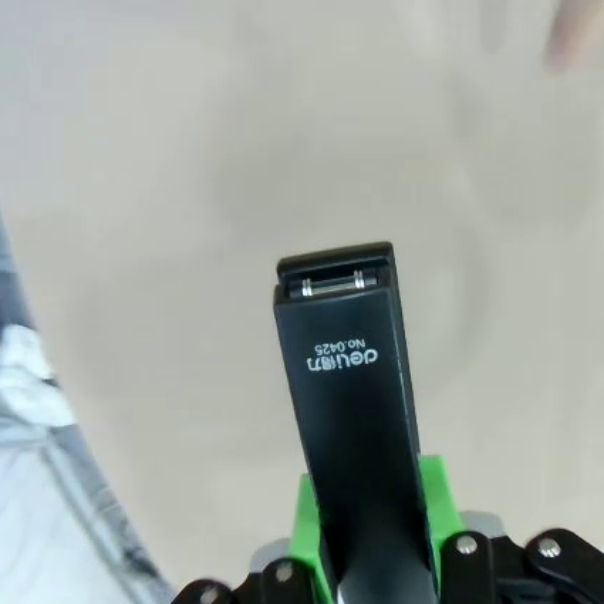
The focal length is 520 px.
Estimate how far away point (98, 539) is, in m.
1.610
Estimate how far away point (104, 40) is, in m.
0.214
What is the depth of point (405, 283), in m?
0.290
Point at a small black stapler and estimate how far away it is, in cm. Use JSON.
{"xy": [347, 412], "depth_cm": 11.6}
